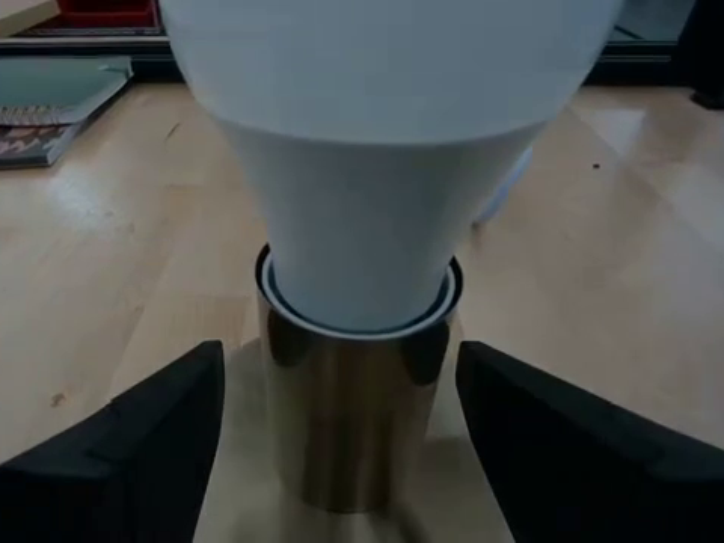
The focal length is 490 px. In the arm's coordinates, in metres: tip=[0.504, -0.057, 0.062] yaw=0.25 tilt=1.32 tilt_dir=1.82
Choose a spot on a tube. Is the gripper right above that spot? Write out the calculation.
Tube: pixel (359, 400)
Going straight down, the gripper lands at: (339, 360)
Gap right in the picture ≈ 0.004 m
Gap up in the picture ≈ -0.007 m
Picture right, in the arm's axes = (cos(yaw), sin(yaw)) = (cos(0.25), sin(0.25)) = (0.969, 0.247)
Picture up, in the arm's axes = (-sin(yaw), cos(yaw)) = (-0.247, 0.969)
Move = gap right × picture right + gap up × picture up = 0.004 × (0.969, 0.247) + (-0.007) × (-0.247, 0.969) = (0.006, -0.006) m
Goal = tip + move = (0.504, -0.057) + (0.006, -0.006) = (0.510, -0.063) m
Distance to move = √(0.006² + (-0.006)²) = 0.008 m
Lined up (within 0.02 m)? 0.008 < 0.02, so yes
